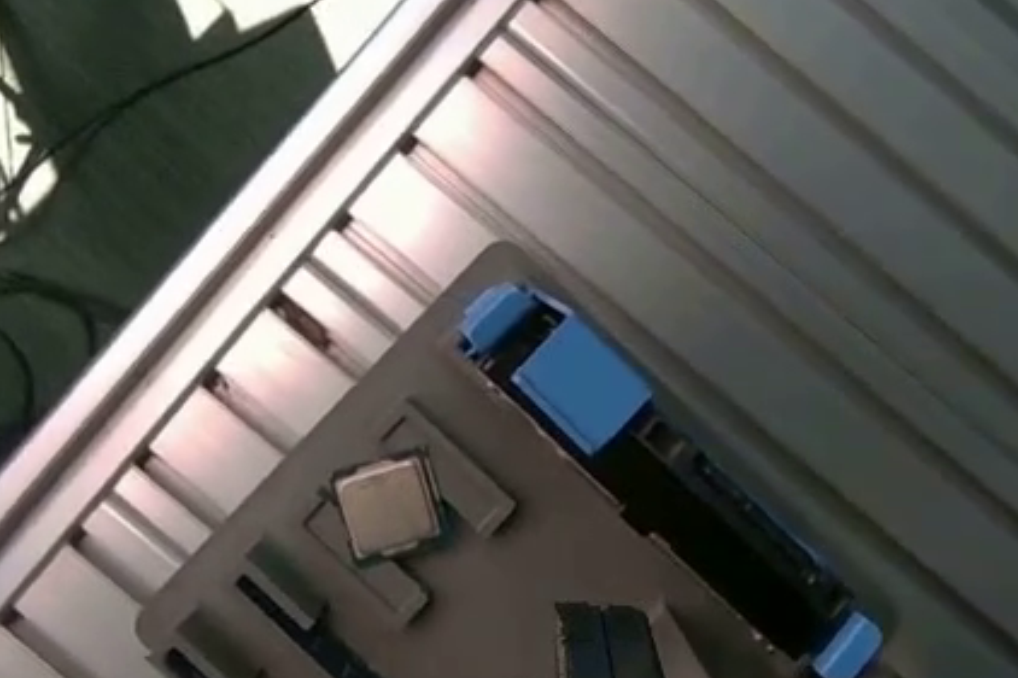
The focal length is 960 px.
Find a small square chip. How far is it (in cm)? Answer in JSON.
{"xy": [387, 498], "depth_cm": 35.1}
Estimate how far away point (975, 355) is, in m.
0.381
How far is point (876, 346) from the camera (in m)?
0.380
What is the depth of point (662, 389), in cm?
37.5
